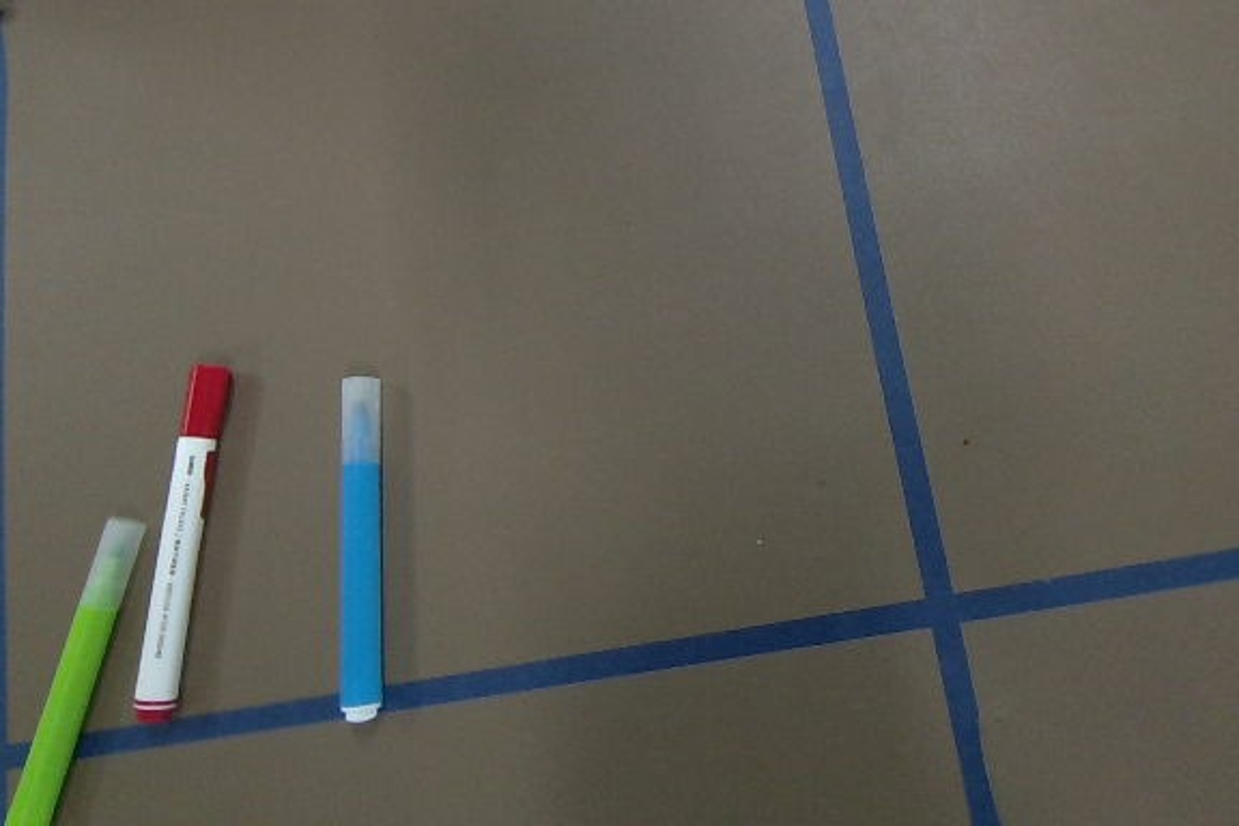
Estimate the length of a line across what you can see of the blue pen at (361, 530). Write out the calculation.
True span: about 13.4 cm
Edges: (361, 377), (361, 721)
Apparent span = 721 - 377 = 344 px
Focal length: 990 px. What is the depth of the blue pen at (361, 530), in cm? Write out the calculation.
Depth = focal length * true span / apparent span = 990 * 13.4 / 344 = 38.6 cm
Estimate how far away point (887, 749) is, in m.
0.351
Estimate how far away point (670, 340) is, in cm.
39.9
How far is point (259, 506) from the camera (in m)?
0.417
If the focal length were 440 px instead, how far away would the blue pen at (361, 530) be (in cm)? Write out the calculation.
Depth = focal length * true span / apparent span = 440 * 13.4 / 344 = 17.1 cm
